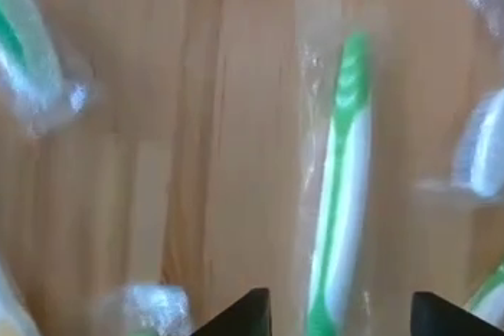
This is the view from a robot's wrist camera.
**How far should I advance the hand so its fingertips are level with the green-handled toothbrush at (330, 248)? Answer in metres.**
About 0.025 metres.

